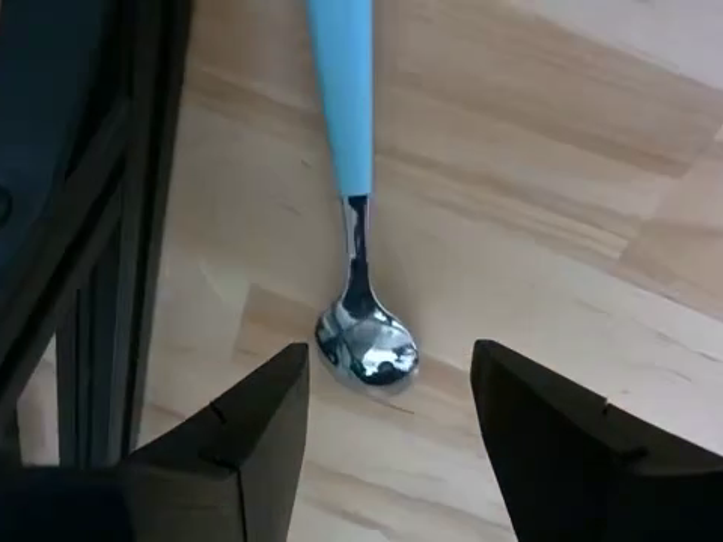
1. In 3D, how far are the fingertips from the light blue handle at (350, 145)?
Looks like 0.049 m.
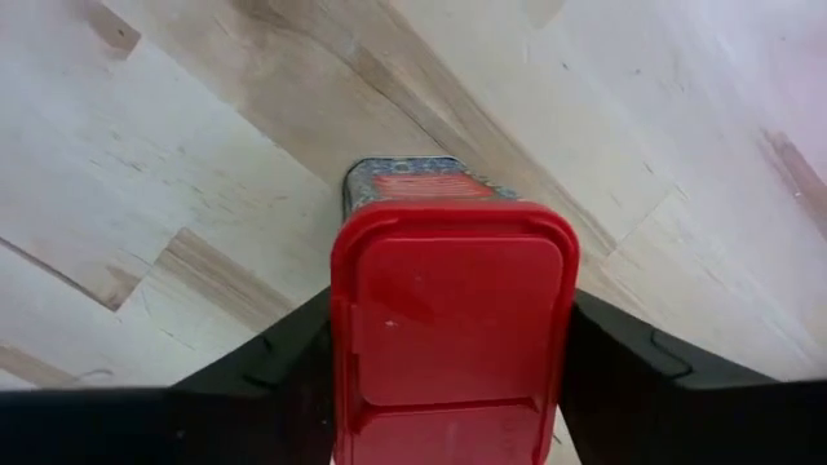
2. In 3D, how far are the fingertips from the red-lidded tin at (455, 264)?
Looks like 0.036 m.
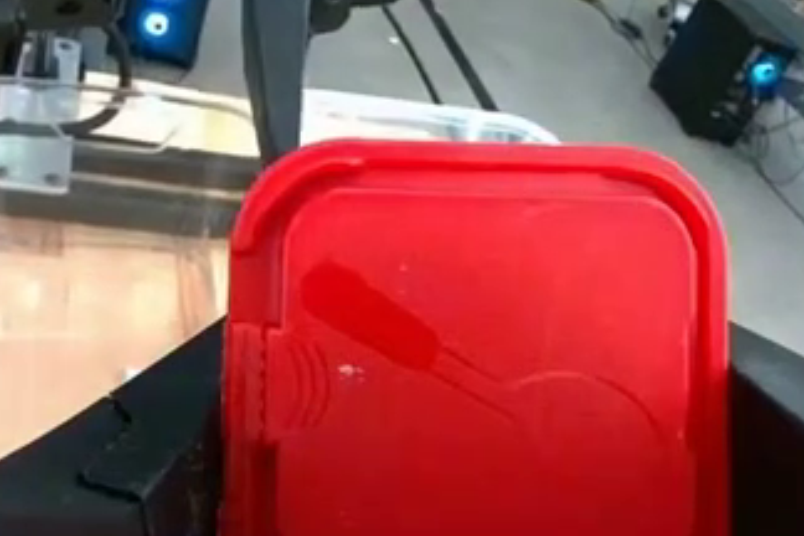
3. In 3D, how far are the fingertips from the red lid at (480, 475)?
Looks like 0.037 m.
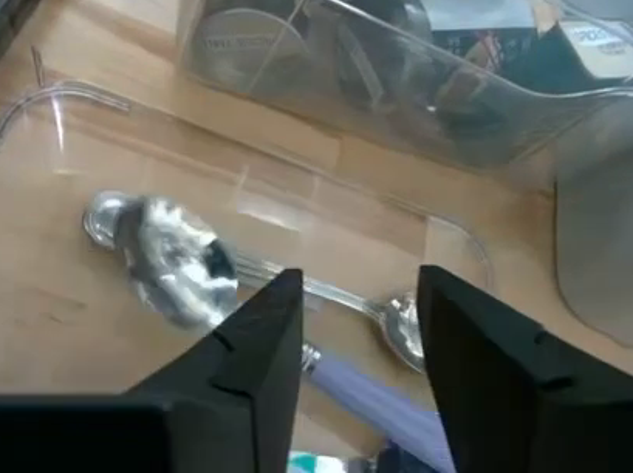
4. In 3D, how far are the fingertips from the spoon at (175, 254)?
Looks like 0.089 m.
